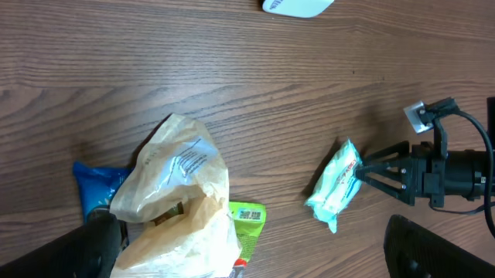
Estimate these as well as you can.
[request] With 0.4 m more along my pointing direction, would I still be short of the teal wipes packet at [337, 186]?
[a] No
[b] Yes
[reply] a
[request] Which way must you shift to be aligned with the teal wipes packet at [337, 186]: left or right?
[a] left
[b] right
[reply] b
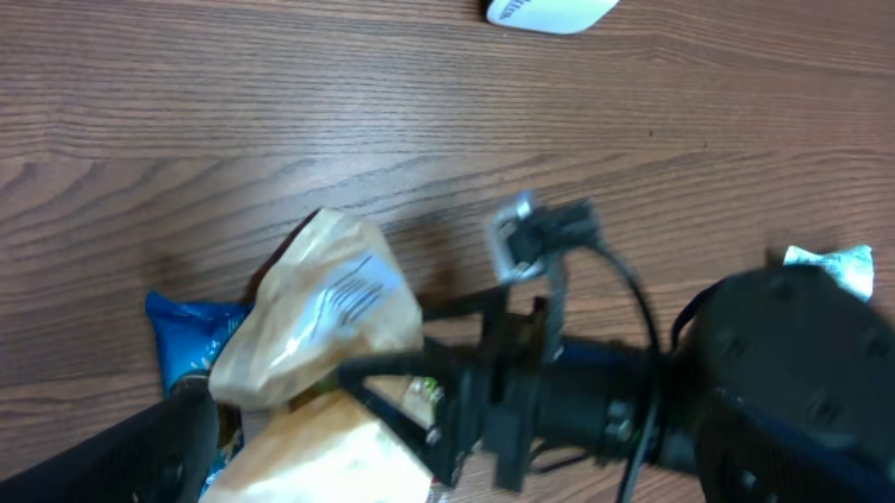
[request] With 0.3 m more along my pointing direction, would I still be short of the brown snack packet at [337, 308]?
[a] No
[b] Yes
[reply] a
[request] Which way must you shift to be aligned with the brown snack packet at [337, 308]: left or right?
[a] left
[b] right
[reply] a
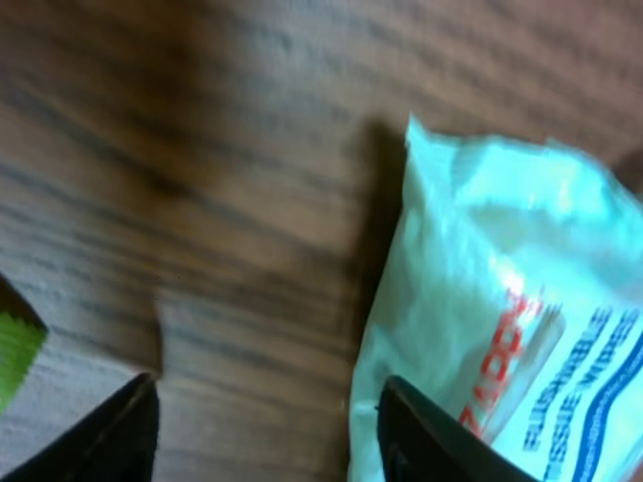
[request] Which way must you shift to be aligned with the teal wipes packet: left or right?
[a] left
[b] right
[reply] b
